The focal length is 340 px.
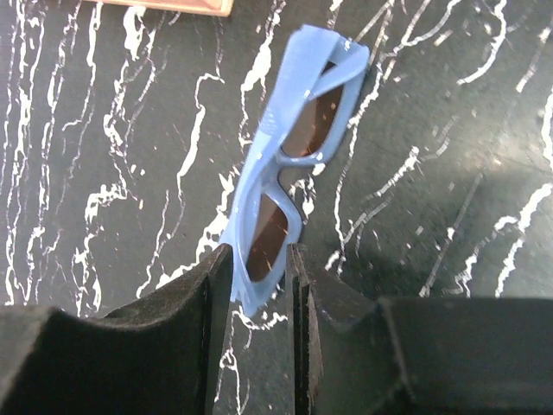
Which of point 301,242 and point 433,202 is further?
point 301,242

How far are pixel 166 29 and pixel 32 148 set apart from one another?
0.712ft

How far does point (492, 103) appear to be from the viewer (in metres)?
0.135

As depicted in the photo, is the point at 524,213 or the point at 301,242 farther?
the point at 301,242

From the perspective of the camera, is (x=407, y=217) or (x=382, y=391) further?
(x=407, y=217)

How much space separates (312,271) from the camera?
0.346 feet

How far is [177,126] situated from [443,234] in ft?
0.579

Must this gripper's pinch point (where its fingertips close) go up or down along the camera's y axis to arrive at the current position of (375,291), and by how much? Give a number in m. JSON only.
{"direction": "down", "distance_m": 0.022}

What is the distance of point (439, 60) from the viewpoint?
0.473 ft

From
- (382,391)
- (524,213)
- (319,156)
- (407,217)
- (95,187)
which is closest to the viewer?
(382,391)

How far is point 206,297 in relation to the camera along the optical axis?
8.8 centimetres

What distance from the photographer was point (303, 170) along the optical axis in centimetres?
18.1

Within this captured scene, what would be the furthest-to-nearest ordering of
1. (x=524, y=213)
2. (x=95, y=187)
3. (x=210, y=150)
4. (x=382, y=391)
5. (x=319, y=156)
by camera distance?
(x=95, y=187), (x=210, y=150), (x=319, y=156), (x=524, y=213), (x=382, y=391)

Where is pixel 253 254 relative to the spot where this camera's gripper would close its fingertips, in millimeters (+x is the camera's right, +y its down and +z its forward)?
(-6, 9, 51)

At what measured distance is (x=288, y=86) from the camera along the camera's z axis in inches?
6.16

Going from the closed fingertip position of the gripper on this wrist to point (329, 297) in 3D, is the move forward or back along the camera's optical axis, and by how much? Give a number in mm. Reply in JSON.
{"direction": "back", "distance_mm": 65}

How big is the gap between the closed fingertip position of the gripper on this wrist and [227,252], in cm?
2.3

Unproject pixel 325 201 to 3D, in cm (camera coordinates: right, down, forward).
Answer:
(2.5, -0.5, 17.5)

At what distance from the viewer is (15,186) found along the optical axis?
372mm

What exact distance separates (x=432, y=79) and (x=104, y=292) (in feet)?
0.931

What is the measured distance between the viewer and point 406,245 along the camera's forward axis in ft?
0.507

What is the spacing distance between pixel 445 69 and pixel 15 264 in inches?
17.77

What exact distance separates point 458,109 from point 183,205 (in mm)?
170

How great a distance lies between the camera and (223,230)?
0.211 meters

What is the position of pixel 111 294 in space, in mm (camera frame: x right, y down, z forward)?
(-138, 70, 281)

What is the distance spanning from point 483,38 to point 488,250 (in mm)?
86

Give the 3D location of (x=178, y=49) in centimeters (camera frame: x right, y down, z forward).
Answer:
(-6.6, -10.8, 22.7)
